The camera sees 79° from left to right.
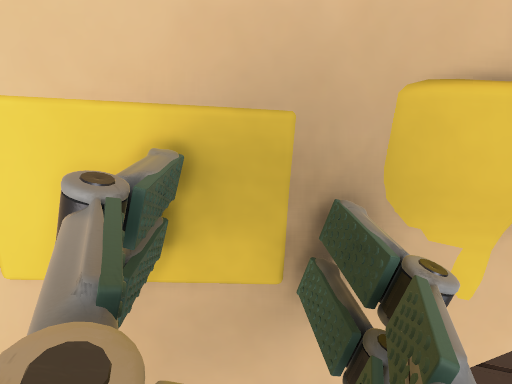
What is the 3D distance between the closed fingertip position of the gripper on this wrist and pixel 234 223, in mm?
23

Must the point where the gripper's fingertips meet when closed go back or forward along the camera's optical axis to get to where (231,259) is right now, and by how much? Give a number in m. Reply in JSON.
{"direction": "forward", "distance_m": 0.027}

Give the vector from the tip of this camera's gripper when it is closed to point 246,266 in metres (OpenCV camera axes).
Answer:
(-0.002, 0.016, 0.028)

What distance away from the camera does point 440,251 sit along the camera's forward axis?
0.16 meters

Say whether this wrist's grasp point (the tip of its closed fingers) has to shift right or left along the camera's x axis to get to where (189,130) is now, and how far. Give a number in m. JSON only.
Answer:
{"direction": "left", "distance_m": 0.025}

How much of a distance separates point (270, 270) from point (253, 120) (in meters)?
0.07

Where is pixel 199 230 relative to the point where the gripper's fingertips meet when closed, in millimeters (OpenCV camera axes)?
(-24, -3, 21)

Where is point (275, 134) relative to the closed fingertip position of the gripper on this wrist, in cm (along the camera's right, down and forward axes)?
(1.2, -4.6, 0.7)

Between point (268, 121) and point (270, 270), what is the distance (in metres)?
0.07

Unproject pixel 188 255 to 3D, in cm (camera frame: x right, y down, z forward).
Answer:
(-3.3, 3.1, 15.2)

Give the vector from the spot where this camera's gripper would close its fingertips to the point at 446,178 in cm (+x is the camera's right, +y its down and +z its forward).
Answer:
(8.8, -2.7, 1.1)

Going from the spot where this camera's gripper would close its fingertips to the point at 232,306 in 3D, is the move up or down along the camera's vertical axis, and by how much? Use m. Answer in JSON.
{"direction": "down", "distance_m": 0.040}

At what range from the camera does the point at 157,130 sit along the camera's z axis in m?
0.13

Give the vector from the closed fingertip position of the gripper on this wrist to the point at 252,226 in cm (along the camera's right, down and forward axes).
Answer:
(0.2, -0.5, 2.2)

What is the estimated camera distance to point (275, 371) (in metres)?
0.18

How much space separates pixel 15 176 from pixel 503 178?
8.30 inches

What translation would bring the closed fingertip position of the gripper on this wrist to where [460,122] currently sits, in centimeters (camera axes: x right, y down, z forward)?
(8.9, -5.0, 0.3)

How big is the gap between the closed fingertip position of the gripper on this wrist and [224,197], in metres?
0.03

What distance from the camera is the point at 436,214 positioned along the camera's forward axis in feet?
0.49

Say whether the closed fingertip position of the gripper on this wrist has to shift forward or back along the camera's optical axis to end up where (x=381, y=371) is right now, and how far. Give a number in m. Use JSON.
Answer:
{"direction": "back", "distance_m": 0.037}
